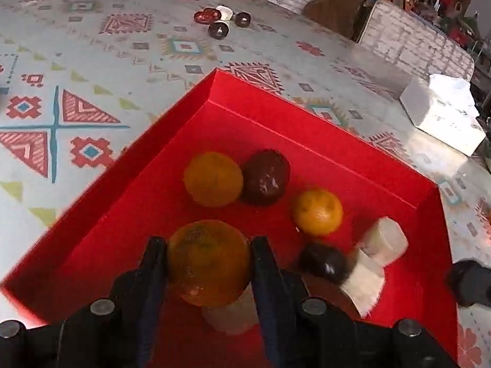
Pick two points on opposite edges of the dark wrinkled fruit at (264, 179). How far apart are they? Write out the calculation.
Actual size ≈ 3.8 cm
Edge pixels: (264, 205), (266, 149)
Size in pixels = √((266 − 264)² + (205 − 149)²) = 56 px
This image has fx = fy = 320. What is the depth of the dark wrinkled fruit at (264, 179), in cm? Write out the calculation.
Depth = focal length × actual size / size in pixels = 320 × 3.8 / 56 = 21.7 cm
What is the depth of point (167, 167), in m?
0.218
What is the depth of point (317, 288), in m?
0.150
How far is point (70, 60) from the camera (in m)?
0.292
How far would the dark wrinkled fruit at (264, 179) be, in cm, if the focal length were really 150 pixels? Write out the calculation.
Depth = focal length × actual size / size in pixels = 150 × 3.8 / 56 = 10.2 cm
